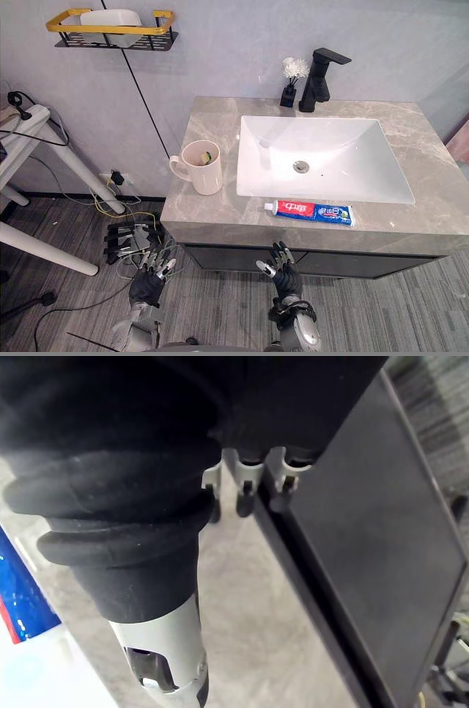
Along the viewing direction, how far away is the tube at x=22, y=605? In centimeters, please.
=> 43 centimetres
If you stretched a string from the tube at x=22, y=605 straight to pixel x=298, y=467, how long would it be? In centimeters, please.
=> 57 centimetres
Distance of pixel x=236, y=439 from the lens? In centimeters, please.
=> 8 centimetres
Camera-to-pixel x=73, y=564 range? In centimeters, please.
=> 6 centimetres
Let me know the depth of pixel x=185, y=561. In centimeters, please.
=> 7 centimetres
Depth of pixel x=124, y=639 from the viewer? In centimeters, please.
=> 7 centimetres
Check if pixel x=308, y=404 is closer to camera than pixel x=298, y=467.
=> yes
